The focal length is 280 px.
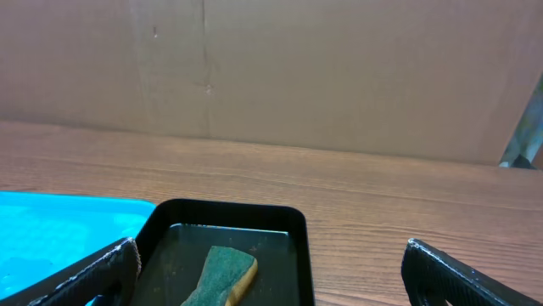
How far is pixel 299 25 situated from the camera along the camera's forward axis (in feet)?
1.681

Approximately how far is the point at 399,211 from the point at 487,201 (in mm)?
176

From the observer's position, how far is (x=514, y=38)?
491 millimetres

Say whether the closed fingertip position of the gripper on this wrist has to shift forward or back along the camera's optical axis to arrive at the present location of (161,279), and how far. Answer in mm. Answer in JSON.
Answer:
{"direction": "forward", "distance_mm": 197}

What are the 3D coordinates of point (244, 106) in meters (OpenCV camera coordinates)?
(-0.053, -0.098, 0.599)

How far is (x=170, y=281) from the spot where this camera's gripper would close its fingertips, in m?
0.243

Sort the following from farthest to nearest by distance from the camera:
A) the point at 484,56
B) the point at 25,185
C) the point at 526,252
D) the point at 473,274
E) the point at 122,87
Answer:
the point at 122,87, the point at 484,56, the point at 25,185, the point at 526,252, the point at 473,274

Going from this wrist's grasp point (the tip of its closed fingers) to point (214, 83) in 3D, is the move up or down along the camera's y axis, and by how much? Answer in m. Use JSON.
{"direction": "up", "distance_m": 0.178}

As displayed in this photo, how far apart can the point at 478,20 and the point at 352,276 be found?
0.494 meters

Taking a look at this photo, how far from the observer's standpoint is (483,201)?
469 mm

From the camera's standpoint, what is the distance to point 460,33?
0.494 metres

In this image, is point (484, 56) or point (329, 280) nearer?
point (329, 280)

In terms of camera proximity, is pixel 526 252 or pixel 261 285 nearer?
pixel 261 285

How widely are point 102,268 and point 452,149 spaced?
693 millimetres

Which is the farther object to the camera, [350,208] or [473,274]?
[350,208]

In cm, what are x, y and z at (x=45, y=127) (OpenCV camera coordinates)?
(-53.7, -5.9, 65.4)

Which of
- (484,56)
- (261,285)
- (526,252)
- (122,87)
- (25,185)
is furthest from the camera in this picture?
(122,87)

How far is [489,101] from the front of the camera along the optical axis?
0.547 meters

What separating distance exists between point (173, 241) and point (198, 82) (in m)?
0.355

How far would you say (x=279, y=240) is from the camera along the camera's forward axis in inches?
13.84

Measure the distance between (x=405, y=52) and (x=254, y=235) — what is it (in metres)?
0.437

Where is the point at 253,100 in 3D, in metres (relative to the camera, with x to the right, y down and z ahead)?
(-0.034, -0.109, 0.591)

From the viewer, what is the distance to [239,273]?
27.7 cm

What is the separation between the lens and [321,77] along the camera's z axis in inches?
21.84

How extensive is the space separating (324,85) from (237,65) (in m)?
0.182

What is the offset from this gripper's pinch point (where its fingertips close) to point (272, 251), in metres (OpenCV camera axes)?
(0.005, 0.086, 0.242)

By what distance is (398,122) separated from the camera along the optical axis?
58.4cm
